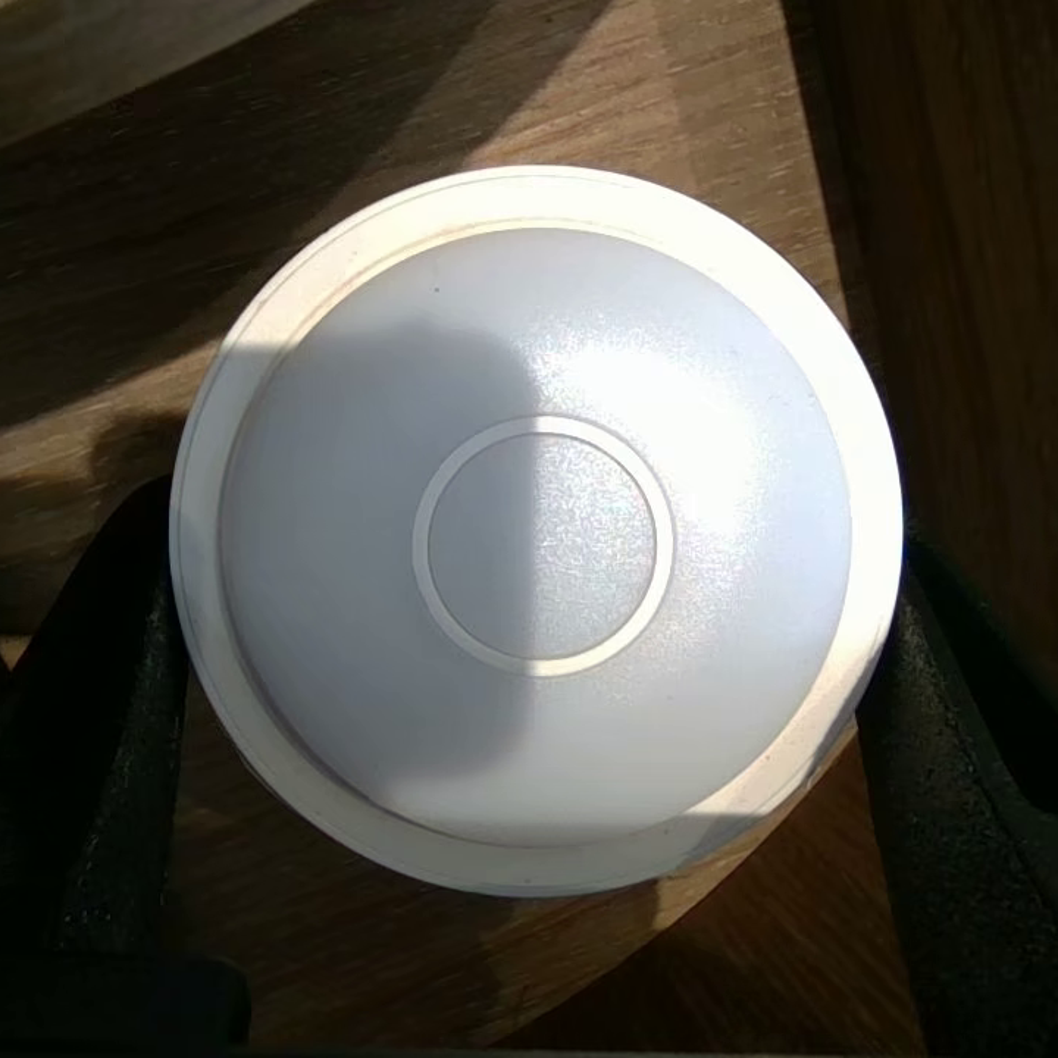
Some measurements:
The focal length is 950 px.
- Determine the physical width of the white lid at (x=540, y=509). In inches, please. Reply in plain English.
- The real-world width of the white lid at (x=540, y=509) is close to 2.8 in.
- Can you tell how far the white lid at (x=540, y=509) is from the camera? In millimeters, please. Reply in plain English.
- The estimated depth of the white lid at (x=540, y=509) from the camera is 88 mm.
